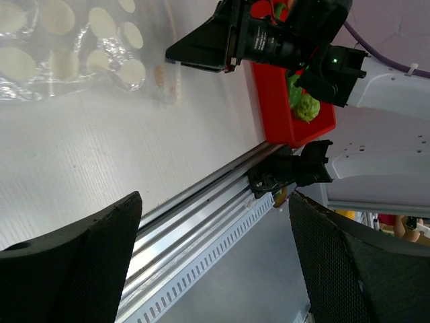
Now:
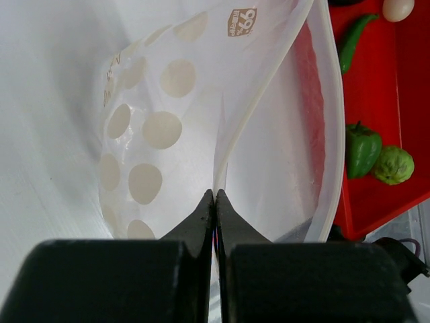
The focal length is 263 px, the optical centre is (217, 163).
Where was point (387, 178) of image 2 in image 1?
[305, 115]
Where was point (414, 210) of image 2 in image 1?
hidden
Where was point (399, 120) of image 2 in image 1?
hidden
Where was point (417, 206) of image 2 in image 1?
hidden
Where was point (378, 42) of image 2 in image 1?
hidden
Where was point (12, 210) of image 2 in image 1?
[40, 67]
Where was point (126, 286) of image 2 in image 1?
on the gripper
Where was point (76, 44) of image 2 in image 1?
out of view
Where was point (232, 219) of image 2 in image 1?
on the gripper
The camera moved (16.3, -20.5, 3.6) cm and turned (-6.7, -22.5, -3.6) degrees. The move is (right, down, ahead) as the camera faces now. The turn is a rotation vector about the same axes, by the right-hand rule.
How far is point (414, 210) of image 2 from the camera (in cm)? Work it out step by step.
Same point in image 1: hidden, so can't triangulate
Depth ~ 61.7 cm
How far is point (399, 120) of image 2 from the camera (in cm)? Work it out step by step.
Same point in image 1: hidden, so can't triangulate
Depth ~ 55.6 cm
